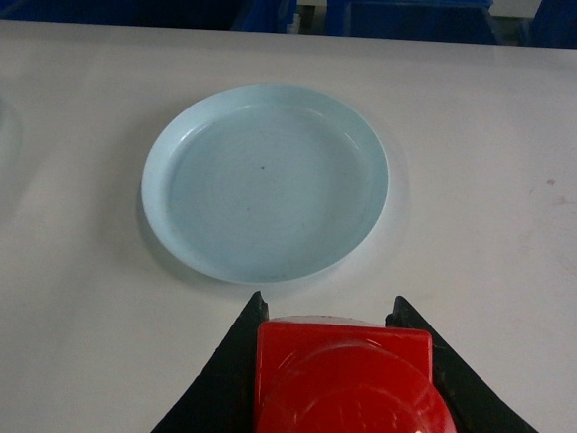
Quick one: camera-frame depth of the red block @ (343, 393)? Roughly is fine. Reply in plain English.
Seen from the camera, the red block @ (343, 393) lies at a depth of 61 mm.
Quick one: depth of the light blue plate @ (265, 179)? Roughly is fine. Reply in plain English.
Seen from the camera, the light blue plate @ (265, 179) lies at a depth of 311 mm.
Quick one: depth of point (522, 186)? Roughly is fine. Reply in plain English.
Seen from the camera, point (522, 186) lies at a depth of 310 mm.
